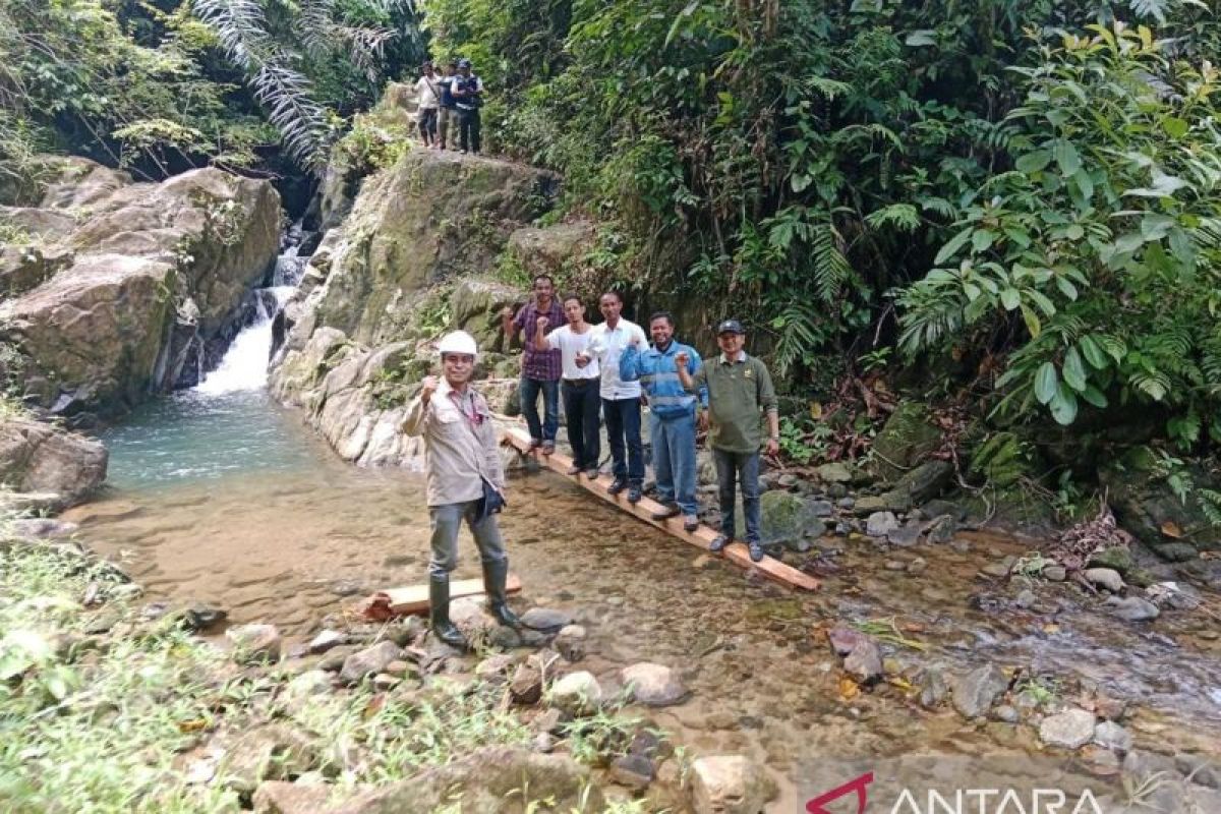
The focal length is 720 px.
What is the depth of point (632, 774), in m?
3.43
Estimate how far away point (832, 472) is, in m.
7.32
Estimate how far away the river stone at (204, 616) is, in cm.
502.0
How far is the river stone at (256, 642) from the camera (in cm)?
443.8
